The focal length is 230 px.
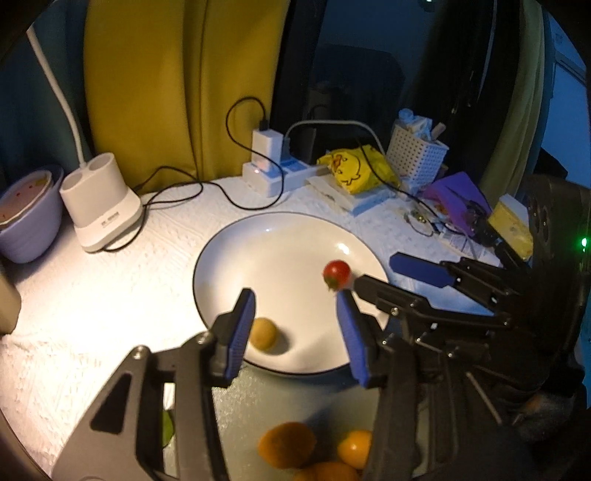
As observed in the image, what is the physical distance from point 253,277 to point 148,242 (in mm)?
135

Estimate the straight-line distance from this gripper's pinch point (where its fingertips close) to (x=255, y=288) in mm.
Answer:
83

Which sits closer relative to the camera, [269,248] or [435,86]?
[269,248]

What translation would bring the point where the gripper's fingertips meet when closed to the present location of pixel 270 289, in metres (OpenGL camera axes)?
(-0.021, -0.012, -0.076)

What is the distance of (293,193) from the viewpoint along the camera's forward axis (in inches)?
13.28

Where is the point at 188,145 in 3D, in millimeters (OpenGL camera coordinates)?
(-152, 134, -281)

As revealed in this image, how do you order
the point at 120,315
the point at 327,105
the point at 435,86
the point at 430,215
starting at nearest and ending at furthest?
1. the point at 120,315
2. the point at 430,215
3. the point at 327,105
4. the point at 435,86

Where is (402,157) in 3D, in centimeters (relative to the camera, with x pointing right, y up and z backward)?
(22.0, 16.5, -40.2)

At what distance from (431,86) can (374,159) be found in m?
0.576

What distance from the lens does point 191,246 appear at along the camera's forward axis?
235mm

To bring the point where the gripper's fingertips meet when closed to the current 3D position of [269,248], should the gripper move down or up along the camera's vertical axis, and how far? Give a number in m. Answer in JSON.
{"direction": "up", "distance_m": 0.025}

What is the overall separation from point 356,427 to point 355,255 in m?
0.170

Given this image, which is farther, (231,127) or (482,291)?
(231,127)

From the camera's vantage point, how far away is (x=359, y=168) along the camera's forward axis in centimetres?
31.6

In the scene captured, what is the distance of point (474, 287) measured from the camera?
0.423 feet

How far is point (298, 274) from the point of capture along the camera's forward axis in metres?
0.225

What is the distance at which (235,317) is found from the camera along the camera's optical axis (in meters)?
0.091

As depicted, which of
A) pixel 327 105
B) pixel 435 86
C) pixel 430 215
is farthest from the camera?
pixel 435 86

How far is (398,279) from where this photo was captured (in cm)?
24.7

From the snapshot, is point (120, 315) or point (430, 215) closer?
point (120, 315)

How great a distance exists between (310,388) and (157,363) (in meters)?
0.125

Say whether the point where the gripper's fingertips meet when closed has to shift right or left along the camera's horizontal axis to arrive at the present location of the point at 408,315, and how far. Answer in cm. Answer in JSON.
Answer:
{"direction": "right", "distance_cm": 6.5}

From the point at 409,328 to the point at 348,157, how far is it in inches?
11.05

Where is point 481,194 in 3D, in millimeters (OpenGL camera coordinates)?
(444, 105, -391)

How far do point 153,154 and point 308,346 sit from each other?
0.311 m

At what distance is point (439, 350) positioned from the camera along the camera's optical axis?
7.0 cm

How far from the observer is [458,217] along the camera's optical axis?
1.065ft
